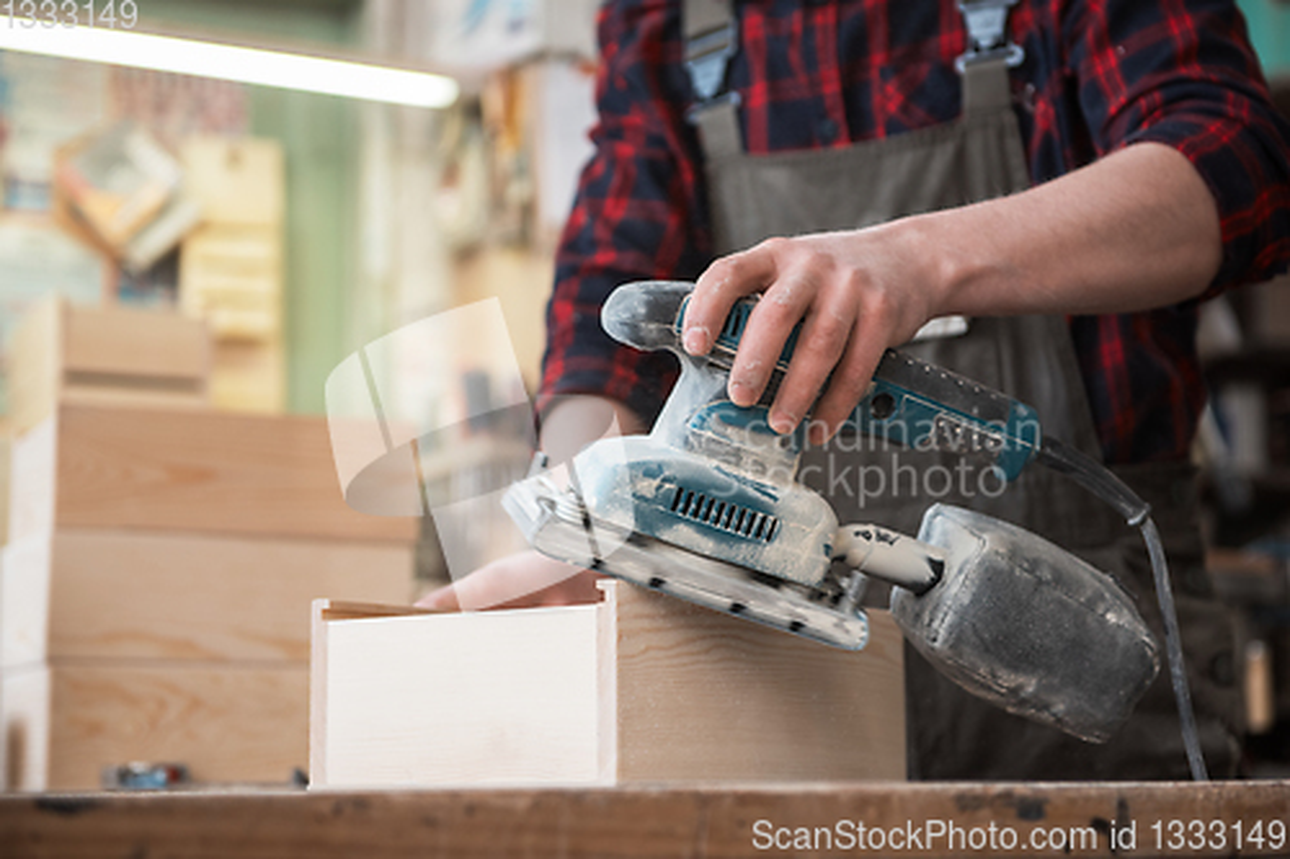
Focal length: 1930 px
Can you tell how far the wooden crate seen at (594, 697) is from the camera (mm)? Format: JSON -> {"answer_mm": 925}
